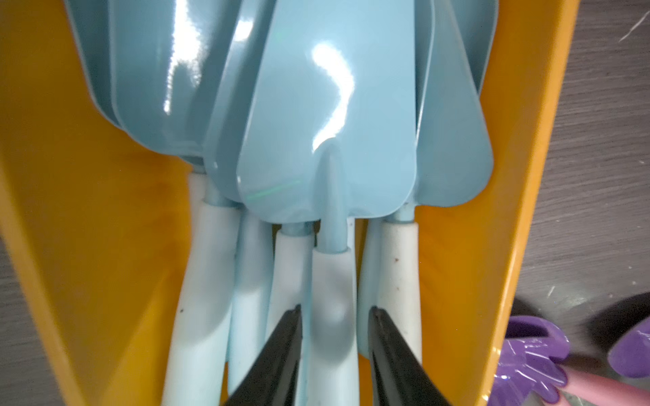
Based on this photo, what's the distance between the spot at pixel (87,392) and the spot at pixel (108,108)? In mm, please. Estimated: 91 millimeters.
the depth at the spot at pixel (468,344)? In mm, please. Roughly 103 millimeters from the viewpoint.
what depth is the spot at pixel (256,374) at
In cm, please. About 6.4 centimeters from the camera.
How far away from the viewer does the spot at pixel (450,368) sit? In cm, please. Its depth is about 11.2 centimeters.
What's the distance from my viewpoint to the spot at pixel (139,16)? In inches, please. Its depth is about 2.6 inches.
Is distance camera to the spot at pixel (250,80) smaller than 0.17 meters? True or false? true
